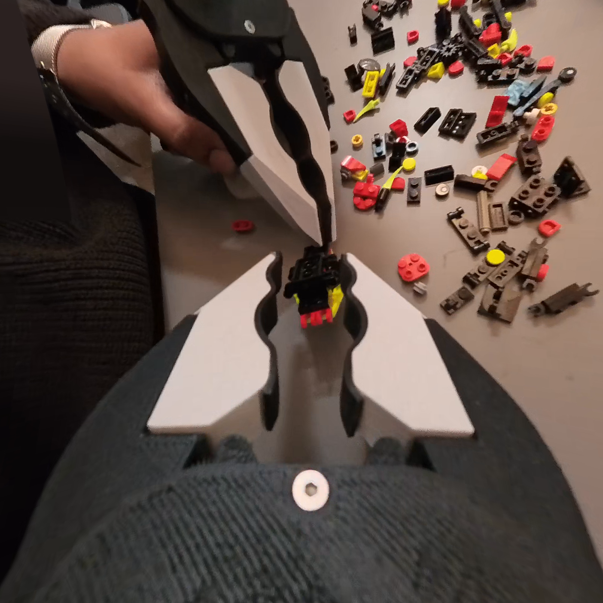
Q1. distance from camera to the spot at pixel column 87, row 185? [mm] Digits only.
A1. 226

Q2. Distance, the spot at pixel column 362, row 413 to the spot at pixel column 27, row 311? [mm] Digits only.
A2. 198

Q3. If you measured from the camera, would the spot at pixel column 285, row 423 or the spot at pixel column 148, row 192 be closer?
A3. spot at pixel column 285, row 423

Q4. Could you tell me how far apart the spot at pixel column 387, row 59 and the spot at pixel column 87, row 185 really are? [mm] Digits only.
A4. 243

